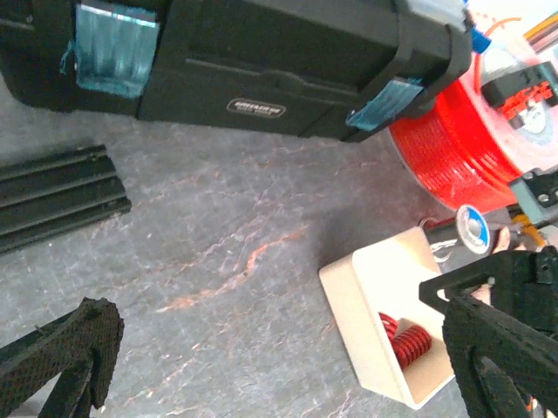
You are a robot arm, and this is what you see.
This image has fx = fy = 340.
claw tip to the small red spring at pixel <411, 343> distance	12.7 in.
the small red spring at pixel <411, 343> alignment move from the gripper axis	Right: 5.3 in, down: 8.5 in.
